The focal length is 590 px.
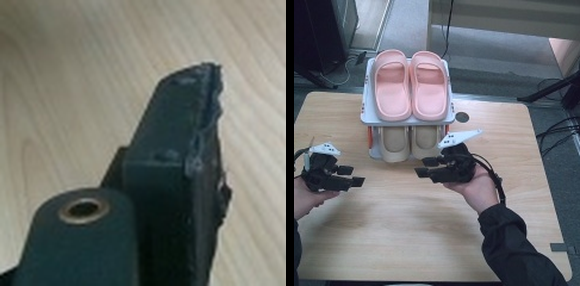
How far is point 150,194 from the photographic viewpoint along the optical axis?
0.075 m

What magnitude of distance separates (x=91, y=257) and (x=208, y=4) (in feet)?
0.866

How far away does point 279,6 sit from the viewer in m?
0.292

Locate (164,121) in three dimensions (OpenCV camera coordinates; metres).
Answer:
(0.003, -0.003, 0.084)

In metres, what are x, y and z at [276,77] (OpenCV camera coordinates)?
(0.063, -0.030, 0.272)

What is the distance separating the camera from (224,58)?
289mm

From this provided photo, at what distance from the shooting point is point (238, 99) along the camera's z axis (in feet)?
0.900

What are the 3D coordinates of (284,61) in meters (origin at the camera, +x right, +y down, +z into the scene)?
(0.067, -0.039, 0.274)

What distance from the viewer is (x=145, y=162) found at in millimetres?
75

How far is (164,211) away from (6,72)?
281 millimetres

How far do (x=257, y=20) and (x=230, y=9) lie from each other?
1.8 centimetres

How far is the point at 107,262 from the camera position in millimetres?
64

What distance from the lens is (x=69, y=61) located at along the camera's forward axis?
328 mm

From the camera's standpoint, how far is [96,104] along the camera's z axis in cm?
30.5

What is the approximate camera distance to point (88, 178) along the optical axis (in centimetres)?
28.5

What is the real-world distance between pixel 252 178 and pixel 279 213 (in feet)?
0.068
